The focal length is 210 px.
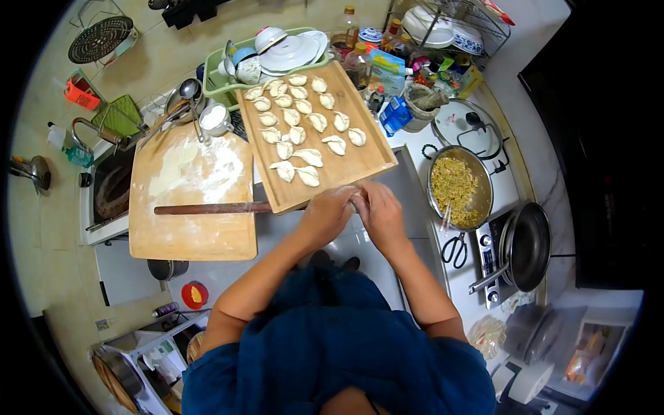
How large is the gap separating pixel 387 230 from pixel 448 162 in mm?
457

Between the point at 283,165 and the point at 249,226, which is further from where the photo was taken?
the point at 249,226

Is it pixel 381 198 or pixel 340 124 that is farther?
pixel 340 124

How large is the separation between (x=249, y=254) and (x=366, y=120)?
0.520m

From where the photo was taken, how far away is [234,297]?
302 millimetres

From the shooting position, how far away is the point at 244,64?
0.580 metres

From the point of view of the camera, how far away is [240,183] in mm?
632

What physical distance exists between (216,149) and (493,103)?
1.192 meters

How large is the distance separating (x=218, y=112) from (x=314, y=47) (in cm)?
39.0

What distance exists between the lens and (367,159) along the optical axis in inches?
21.25

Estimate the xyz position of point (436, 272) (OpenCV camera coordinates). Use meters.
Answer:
(0.391, 0.290, 0.698)

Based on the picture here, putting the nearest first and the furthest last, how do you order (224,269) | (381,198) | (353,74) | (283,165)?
(381,198), (283,165), (353,74), (224,269)

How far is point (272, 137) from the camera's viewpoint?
0.507 meters

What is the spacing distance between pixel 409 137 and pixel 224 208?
2.189ft

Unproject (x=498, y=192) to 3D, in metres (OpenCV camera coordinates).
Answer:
(0.744, -0.016, 0.744)

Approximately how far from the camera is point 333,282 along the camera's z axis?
0.445 m

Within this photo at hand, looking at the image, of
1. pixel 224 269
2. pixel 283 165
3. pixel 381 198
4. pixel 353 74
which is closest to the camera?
pixel 381 198

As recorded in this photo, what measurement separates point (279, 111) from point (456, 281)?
80.1cm

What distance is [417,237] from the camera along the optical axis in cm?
77.0

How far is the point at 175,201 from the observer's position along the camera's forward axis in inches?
23.30

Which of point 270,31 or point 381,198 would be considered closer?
point 381,198

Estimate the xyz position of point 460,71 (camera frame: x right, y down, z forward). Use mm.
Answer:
(621, -605, 757)

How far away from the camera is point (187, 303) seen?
3.635 feet
